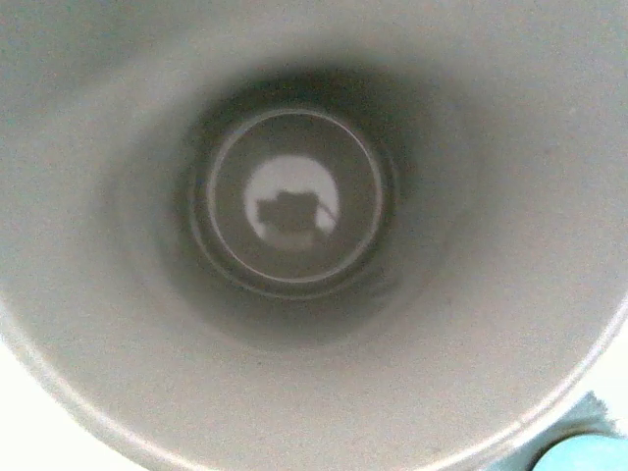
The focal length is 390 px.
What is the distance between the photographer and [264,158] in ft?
0.515

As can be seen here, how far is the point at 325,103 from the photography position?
151 mm

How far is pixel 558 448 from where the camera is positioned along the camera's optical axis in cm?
16.4

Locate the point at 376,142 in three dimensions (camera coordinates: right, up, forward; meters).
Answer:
(0.025, 0.038, 0.153)

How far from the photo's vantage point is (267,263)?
15.9 centimetres

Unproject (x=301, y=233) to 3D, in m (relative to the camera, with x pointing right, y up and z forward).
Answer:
(-0.005, 0.002, 0.159)

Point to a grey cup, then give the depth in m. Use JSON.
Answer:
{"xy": [293, 197], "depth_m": 0.159}

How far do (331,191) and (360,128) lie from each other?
1.10 inches

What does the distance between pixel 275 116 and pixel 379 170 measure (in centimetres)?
4.8

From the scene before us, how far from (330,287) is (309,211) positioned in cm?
3.2

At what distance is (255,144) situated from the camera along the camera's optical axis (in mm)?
157

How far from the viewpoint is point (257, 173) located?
15.7 centimetres

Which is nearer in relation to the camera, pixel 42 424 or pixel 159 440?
pixel 159 440

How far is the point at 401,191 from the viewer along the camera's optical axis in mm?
146

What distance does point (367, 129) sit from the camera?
15.1 centimetres

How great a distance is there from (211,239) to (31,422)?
0.340 feet
